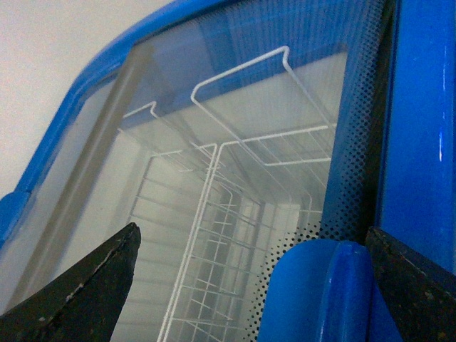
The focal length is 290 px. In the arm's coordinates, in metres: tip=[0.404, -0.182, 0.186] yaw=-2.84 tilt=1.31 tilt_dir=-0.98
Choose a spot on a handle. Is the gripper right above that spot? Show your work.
Handle: pixel (320, 292)
Where the gripper would land: (292, 254)
Error right in the image: about 0.009 m
Error up in the image: about -0.018 m
Image right, in the arm's axes = (cos(yaw), sin(yaw)) = (cos(-2.84), sin(-2.84)) = (-0.955, -0.297)
Image up, in the arm's axes = (-sin(yaw), cos(yaw)) = (0.297, -0.955)
Move = error right * image right + error up * image up = 0.009 * (-0.955, -0.297) + (-0.018) * (0.297, -0.955) = (-0.014, 0.015) m
Target = tip + move = (0.404, -0.182) + (-0.014, 0.015) = (0.390, -0.167) m
Length of the move = sqrt((-0.014)^2 + 0.015^2) = 0.021 m
Lined up (within 0.02 m)? 0.021 >= 0.02, so no
